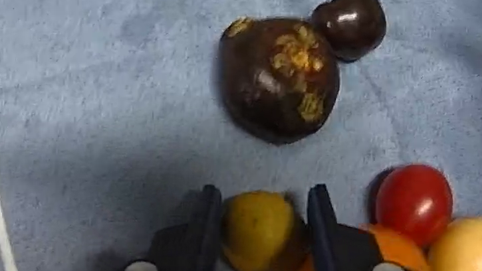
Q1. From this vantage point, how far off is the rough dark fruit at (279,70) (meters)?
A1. ~0.135 meters

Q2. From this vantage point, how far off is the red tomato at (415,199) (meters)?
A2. ~0.131 meters

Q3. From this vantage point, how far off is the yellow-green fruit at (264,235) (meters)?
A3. ~0.115 meters

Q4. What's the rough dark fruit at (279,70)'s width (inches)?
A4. ~1.7 inches

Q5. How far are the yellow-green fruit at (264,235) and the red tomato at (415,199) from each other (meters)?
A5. ~0.055 meters

